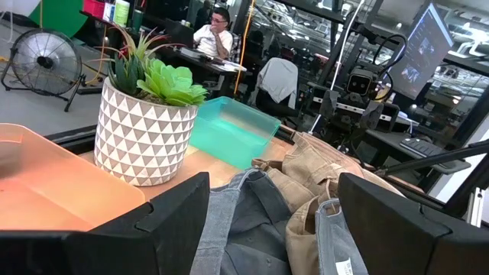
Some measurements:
1. my fingertips and the blue-grey cap at (x=252, y=221): how far apart? Round it.
Approximately 23cm
